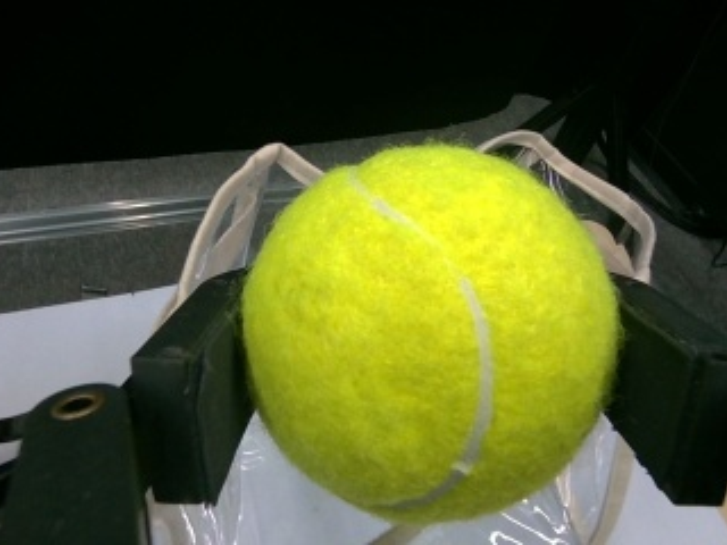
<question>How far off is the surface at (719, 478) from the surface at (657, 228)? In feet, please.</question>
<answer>5.3</answer>
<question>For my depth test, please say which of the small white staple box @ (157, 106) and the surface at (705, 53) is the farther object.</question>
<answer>small white staple box not found</answer>
